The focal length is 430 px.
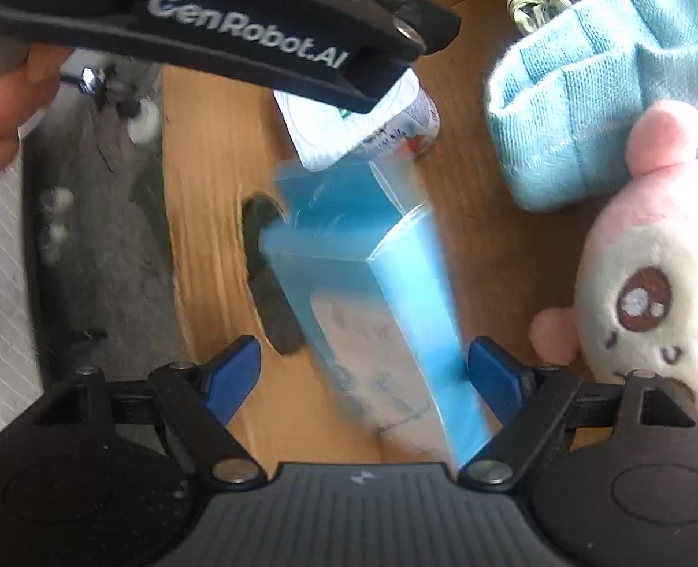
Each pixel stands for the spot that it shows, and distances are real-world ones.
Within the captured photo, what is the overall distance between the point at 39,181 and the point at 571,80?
1.739 metres

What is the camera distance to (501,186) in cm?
20.9

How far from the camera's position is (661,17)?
10.6cm

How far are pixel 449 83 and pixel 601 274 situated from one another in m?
0.149

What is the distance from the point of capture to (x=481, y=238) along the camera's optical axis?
8.51 inches

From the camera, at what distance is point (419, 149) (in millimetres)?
216

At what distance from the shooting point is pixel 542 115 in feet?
0.420

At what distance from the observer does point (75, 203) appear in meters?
1.256

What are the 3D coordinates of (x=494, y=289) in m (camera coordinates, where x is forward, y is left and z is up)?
(0.212, -0.073, -0.004)

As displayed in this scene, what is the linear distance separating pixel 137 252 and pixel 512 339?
1140 millimetres

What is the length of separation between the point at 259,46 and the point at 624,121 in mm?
124

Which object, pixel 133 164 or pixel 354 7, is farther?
pixel 133 164

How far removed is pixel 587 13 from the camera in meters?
0.122

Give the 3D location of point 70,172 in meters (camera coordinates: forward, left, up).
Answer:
(1.254, 0.976, 0.362)

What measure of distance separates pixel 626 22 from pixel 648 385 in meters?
0.130

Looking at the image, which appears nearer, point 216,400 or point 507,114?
point 216,400

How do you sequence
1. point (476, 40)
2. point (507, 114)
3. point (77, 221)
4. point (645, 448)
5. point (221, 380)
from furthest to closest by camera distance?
point (77, 221) > point (476, 40) > point (507, 114) > point (221, 380) > point (645, 448)

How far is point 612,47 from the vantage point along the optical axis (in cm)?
11.6

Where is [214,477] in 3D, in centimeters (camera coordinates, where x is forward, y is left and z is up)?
(5.8, 2.0, -2.9)

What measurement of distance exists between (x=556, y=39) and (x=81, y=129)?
155.3cm

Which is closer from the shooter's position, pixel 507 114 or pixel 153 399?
pixel 153 399

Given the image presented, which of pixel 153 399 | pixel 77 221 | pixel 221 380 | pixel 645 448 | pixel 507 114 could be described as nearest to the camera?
pixel 645 448

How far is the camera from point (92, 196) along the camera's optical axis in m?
1.225
